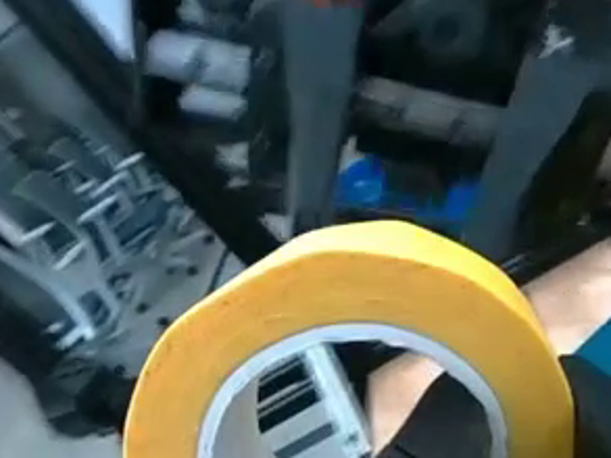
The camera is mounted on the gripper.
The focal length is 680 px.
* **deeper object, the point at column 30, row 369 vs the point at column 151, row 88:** The point at column 30, row 369.
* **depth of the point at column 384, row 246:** 0.08 m.
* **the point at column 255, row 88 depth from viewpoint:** 0.21 m.
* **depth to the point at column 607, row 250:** 0.59 m.
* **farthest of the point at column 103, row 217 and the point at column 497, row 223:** The point at column 103, row 217.
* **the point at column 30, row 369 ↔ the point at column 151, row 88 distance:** 0.59 m.
